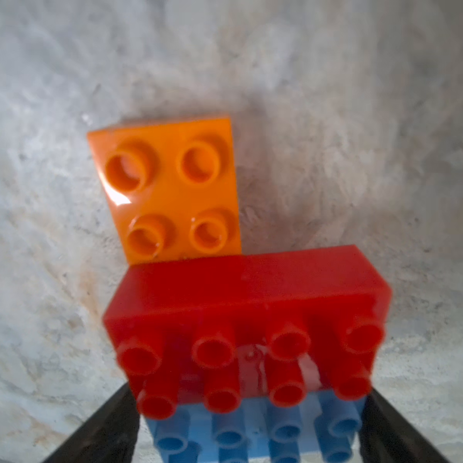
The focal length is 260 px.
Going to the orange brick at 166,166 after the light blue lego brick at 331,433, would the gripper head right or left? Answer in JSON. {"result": "left"}
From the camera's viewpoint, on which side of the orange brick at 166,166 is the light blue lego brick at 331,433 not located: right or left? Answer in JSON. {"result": "left"}
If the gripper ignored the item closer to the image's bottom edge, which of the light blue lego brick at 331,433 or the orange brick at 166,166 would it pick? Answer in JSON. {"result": "the orange brick"}
